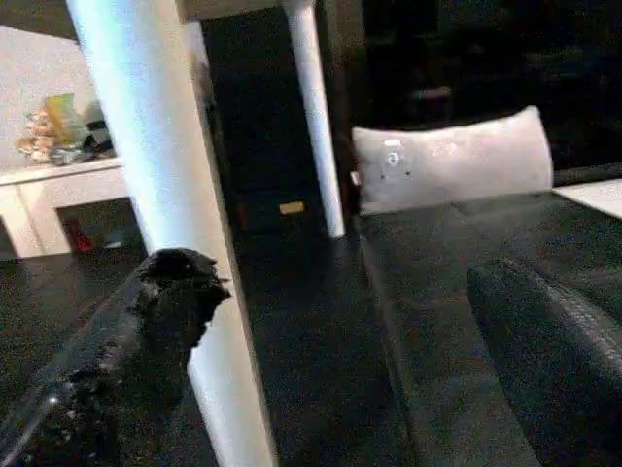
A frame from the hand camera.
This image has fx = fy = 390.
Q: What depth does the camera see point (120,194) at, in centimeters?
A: approximately 89.9 cm
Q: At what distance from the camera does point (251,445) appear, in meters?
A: approximately 0.205 m
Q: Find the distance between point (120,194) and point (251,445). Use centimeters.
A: approximately 83.8 cm
